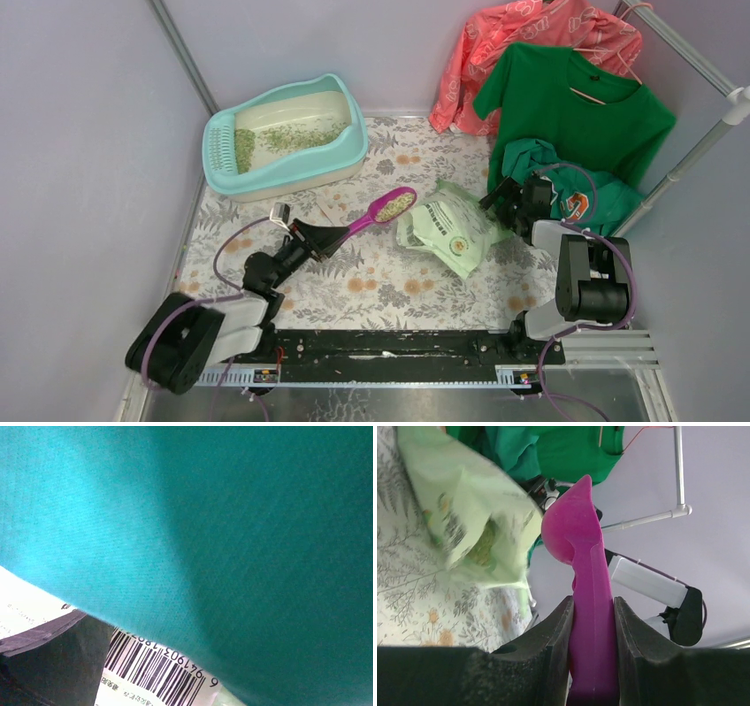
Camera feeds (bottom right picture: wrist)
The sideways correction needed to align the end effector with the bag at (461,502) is 14.7 centimetres left.
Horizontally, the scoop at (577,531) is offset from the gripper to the left.
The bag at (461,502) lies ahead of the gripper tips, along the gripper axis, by 14.7 centimetres.
